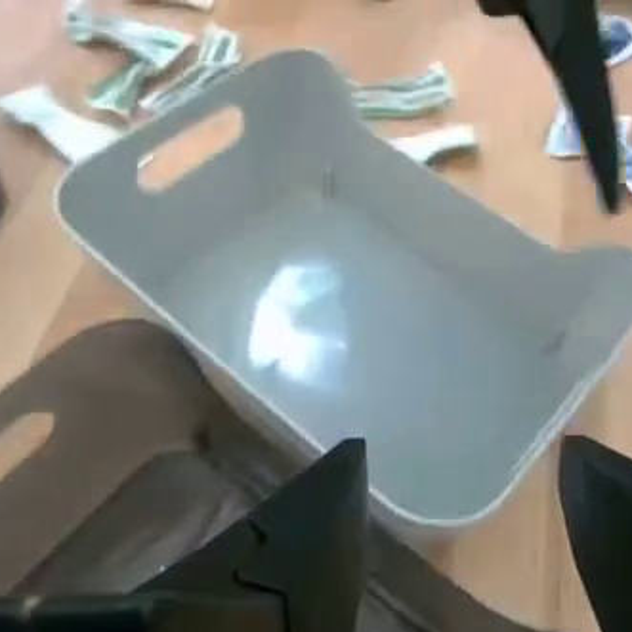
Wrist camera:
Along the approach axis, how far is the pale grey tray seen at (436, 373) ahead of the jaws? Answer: Close to 6.7 in.
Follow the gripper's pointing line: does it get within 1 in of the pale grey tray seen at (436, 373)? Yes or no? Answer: no
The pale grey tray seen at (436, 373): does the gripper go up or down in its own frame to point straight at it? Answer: You'd move down.
